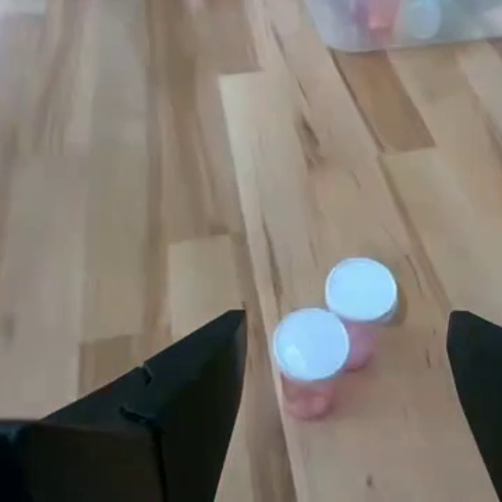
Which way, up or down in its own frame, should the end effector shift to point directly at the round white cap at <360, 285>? down
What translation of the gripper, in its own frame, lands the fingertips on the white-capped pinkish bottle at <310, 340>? 0.5 inches left, then 1.2 inches down, then 1.8 inches forward
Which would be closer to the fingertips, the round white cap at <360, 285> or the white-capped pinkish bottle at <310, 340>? the white-capped pinkish bottle
